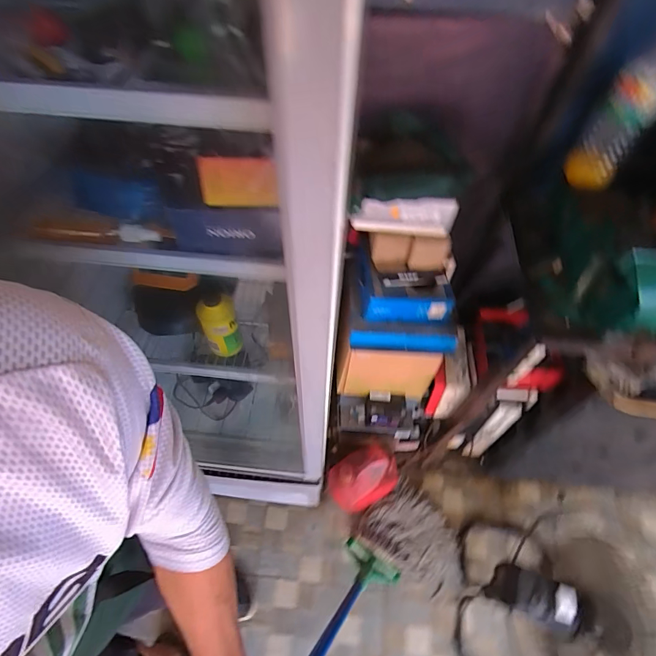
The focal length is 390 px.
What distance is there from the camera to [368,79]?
808 mm

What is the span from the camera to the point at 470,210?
1.028 meters

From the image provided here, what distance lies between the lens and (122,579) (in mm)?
452

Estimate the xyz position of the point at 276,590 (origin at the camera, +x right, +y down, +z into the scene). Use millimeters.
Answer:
(-160, 809, 1191)

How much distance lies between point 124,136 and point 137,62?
0.922 feet

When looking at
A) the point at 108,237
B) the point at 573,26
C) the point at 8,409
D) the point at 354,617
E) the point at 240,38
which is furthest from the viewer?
the point at 354,617

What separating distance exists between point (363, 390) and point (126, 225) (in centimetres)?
81.9

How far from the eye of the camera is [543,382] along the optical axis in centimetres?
104.4

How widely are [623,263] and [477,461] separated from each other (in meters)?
1.087

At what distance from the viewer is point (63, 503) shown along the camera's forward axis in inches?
8.50

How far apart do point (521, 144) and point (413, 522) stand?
44.65 inches

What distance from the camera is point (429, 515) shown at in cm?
130.7

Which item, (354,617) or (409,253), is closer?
(409,253)

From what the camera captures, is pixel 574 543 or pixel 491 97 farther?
pixel 574 543

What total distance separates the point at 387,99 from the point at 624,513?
1181 mm

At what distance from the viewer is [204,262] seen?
0.519 m

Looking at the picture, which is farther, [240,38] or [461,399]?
[461,399]

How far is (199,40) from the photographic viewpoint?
1.298 feet

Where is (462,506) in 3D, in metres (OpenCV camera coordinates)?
(0.455, 0.607, 1.335)

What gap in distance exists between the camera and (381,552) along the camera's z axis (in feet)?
4.001

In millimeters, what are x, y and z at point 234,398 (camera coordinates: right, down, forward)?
(-276, 208, 1145)

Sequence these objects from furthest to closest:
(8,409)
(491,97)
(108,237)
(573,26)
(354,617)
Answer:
1. (354,617)
2. (491,97)
3. (573,26)
4. (108,237)
5. (8,409)

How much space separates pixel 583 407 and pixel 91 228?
1090 millimetres
